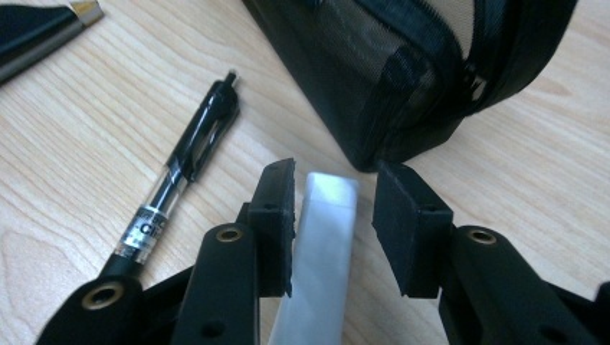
Q1. Depth reading at the surface at (558, 187)?
A1. approximately 0.138 m

Q2. Find the depth of the surface at (481, 183).
A2. approximately 0.138 m

Q3. Where in the image do you see a white bar, and how far from the camera (in meters)?
A3. (324, 237), 0.093 m

